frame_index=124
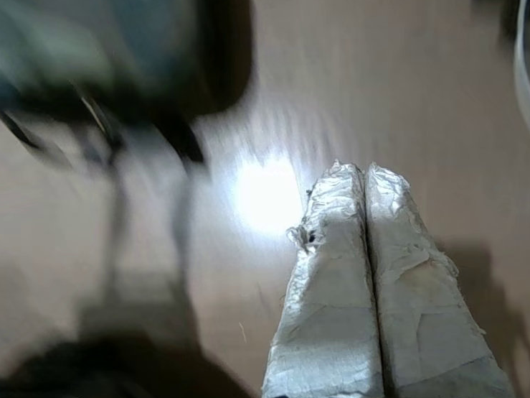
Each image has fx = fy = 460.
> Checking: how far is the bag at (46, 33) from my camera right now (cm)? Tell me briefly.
49.0 cm.
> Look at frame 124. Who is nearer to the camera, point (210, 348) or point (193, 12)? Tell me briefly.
Going with point (193, 12).
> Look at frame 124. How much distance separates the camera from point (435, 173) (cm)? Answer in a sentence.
The depth is 57.4 cm.
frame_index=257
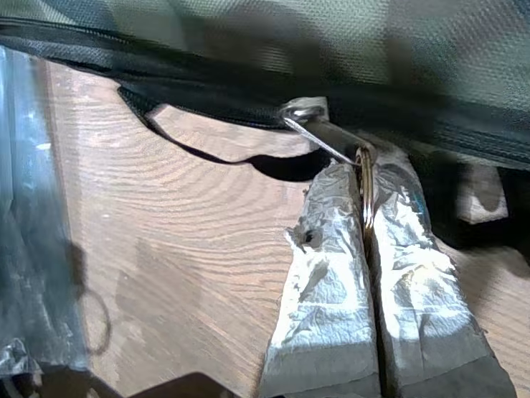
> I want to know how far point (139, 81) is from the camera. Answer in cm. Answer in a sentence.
I'd say 17.6 cm.
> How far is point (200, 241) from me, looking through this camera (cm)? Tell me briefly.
42.3 cm from the camera.
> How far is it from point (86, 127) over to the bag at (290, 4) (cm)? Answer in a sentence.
My estimate is 41.4 cm.
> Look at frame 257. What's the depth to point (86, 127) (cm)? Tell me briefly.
Roughly 49.7 cm from the viewpoint.
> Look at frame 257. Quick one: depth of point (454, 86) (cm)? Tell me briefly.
Estimated at 11.0 cm.
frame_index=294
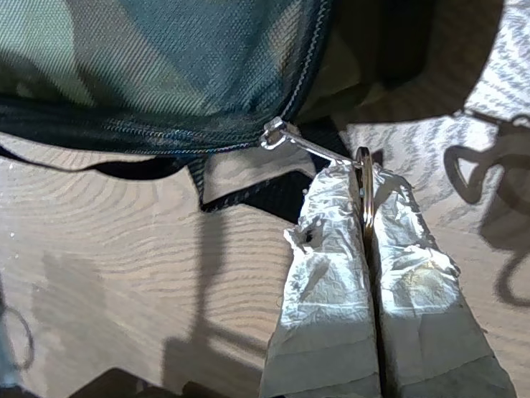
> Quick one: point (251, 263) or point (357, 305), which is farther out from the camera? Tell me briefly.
Point (251, 263), I'd say.
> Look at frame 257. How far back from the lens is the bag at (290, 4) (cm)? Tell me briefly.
12.8 cm or so.
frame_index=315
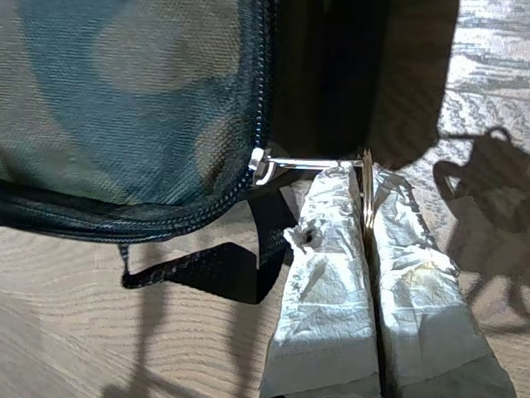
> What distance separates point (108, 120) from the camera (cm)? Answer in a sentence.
I'd estimate 15.3 cm.
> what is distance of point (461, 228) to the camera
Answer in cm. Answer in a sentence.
It's 25.2 cm away.
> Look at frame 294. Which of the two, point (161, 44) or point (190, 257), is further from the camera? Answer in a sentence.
Point (190, 257) is further.
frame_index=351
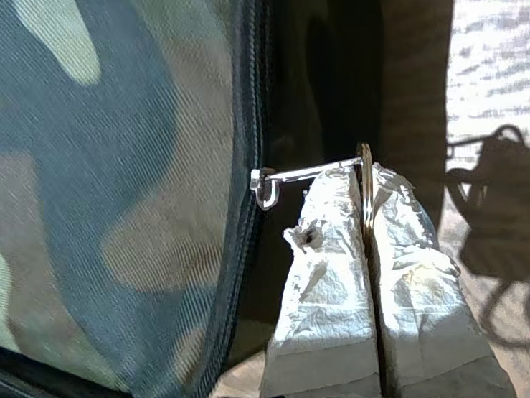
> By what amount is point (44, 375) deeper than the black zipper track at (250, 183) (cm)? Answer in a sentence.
Depth difference is 5.2 cm.
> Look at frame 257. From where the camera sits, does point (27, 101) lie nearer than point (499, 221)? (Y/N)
N
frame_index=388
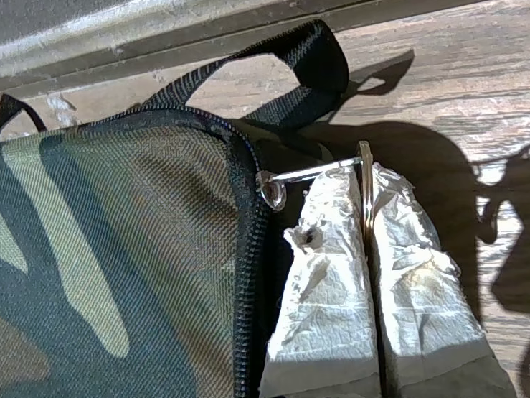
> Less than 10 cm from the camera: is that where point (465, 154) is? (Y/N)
N
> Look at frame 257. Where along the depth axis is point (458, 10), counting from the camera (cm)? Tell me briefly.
Roughly 10.4 cm from the viewpoint.
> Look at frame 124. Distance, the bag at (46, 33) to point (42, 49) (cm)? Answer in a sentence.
I get 1.6 cm.
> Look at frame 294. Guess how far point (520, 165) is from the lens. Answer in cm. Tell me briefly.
Approximately 24.6 cm.
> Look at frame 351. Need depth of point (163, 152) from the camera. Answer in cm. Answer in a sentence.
That's 14.2 cm.
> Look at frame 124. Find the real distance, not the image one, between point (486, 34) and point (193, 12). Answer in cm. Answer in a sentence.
My estimate is 36.8 cm.
